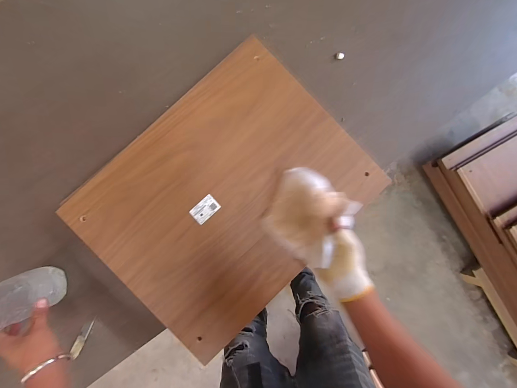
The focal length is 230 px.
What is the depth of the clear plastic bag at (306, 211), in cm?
43.4
